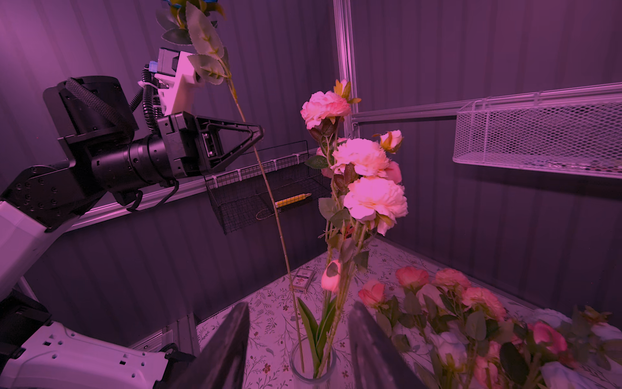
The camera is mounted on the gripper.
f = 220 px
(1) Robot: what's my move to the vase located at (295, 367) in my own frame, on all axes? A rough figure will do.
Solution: 0cm to the left, then 26cm down, then 11cm forward
